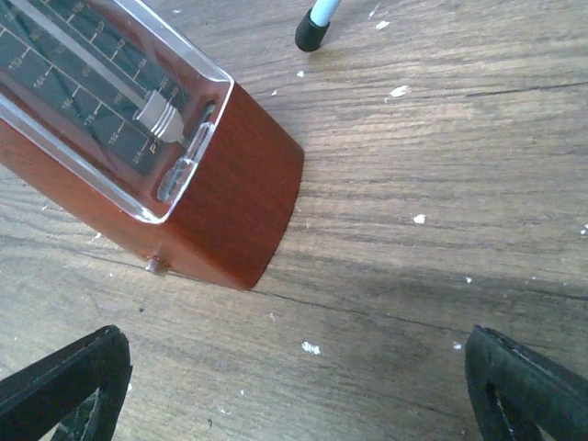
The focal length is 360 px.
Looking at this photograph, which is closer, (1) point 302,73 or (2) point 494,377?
(2) point 494,377

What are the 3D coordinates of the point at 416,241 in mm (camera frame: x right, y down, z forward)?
(57, 10, 165)

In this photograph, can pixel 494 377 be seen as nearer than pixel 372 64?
Yes

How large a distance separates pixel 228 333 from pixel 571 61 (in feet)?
0.714

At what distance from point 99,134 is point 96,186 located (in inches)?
0.84

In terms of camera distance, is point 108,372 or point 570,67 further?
point 570,67

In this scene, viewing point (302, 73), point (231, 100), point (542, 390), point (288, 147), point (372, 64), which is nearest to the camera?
point (542, 390)

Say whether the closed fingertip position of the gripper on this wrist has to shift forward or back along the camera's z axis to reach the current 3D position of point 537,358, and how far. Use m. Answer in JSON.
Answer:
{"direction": "back", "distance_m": 0.023}

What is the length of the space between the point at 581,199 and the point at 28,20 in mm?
223

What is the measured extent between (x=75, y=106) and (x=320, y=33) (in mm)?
170

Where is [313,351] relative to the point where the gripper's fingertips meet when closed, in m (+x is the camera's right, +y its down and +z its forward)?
(0.008, 0.024, 0.066)

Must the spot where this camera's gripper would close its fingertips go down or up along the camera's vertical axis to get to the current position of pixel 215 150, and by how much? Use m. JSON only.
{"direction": "up", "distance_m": 0.065}

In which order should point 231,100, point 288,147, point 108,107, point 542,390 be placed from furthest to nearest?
point 288,147 > point 231,100 > point 108,107 > point 542,390

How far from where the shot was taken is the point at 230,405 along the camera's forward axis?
165mm

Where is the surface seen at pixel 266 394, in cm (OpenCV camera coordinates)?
(-1.1, 7.8, 16.1)

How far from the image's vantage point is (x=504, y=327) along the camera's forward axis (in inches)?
5.32

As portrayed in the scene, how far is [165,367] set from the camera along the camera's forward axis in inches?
7.44

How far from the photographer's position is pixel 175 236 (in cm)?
15.1

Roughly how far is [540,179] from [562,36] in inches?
3.44

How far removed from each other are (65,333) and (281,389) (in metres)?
0.161

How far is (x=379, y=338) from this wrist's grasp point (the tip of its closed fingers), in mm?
69

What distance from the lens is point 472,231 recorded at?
6.15 inches

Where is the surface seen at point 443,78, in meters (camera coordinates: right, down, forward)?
(0.085, -0.080, 0.201)

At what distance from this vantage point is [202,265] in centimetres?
17.4

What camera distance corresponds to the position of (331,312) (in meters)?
0.166

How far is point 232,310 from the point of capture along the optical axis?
0.188m

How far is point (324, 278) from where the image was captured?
17.5 centimetres
